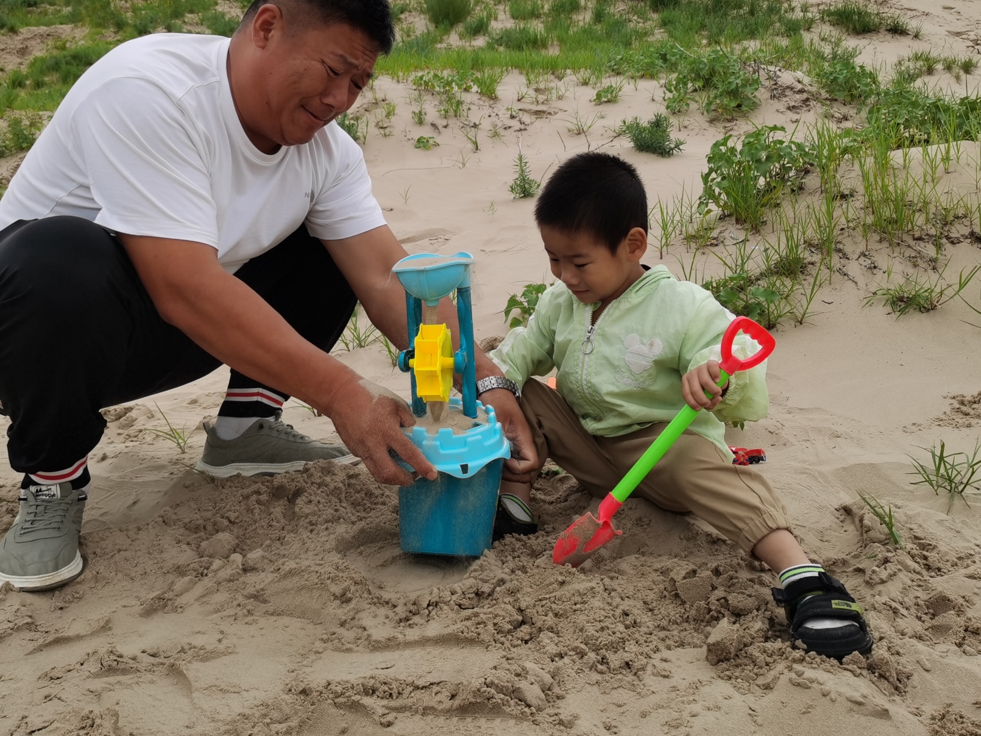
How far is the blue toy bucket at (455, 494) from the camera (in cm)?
211.9
